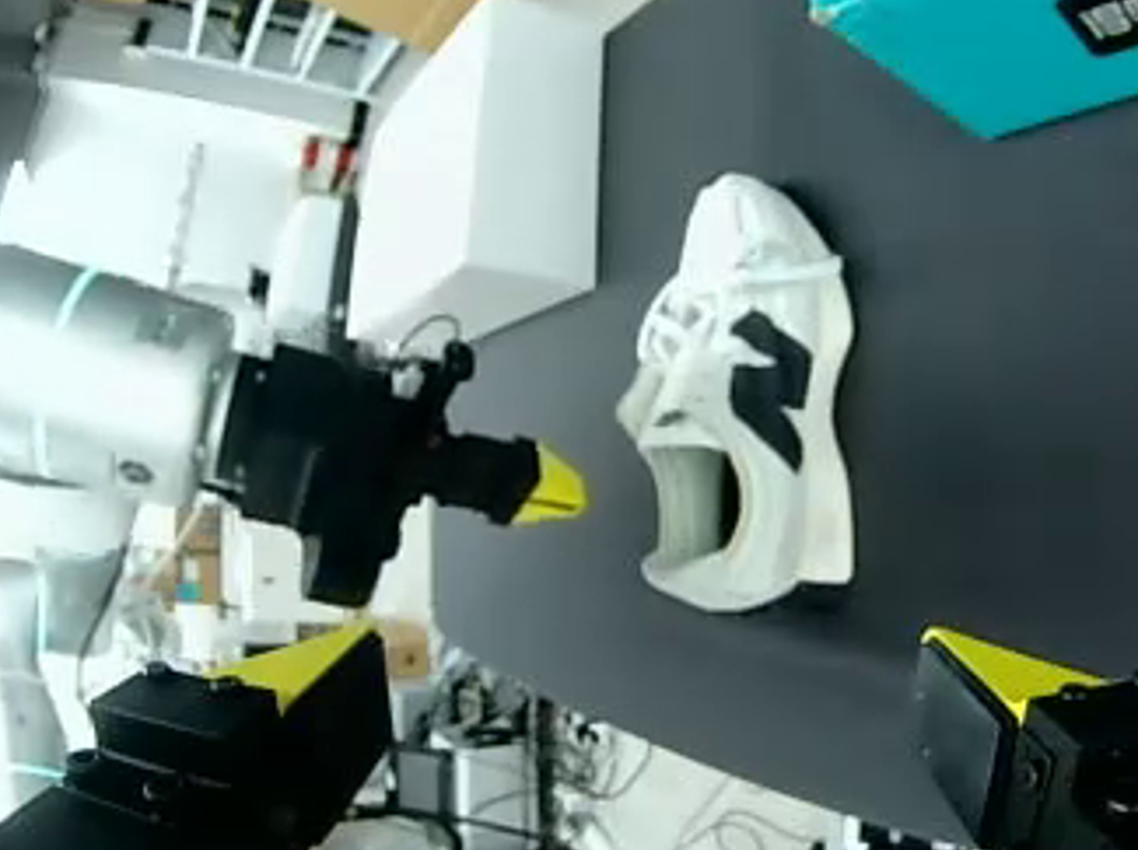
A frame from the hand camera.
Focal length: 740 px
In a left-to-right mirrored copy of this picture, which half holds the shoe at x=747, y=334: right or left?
Left
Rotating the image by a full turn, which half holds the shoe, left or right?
Right
